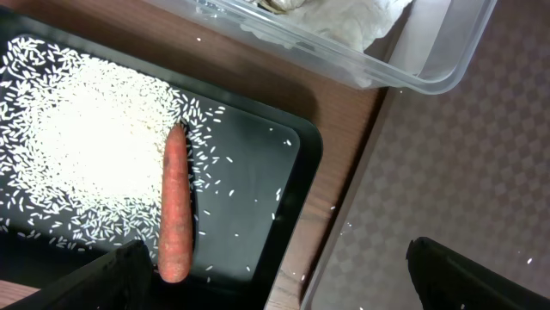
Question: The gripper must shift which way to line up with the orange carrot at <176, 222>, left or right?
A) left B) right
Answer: A

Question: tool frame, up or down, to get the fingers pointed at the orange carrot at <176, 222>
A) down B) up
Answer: A

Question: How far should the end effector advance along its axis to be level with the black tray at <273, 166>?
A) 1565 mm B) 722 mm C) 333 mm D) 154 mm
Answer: D

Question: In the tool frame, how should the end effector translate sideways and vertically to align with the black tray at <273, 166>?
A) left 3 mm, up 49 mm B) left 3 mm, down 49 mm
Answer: B

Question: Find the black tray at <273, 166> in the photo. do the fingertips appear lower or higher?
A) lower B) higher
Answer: A

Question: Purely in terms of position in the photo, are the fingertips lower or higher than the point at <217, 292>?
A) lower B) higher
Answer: B

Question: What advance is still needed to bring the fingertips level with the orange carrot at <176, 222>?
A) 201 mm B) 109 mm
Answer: B

